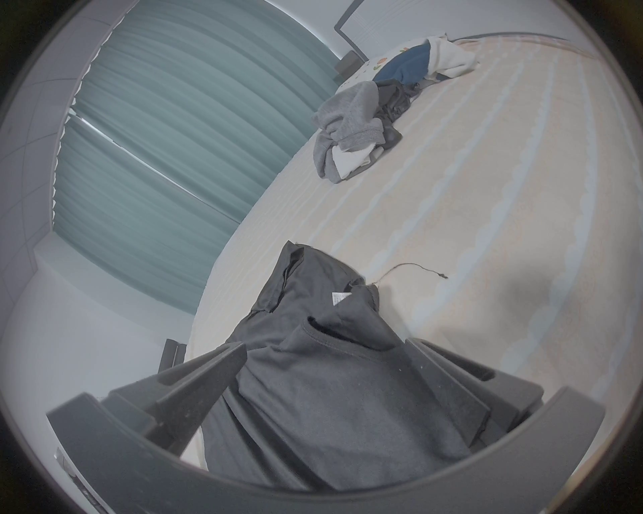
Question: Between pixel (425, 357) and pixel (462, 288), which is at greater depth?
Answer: Pixel (462, 288).

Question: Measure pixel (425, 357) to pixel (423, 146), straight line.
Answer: 28.2 cm.

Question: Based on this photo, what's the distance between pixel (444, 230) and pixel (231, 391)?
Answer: 39.0 cm.

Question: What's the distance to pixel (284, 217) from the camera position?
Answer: 50.0 cm.

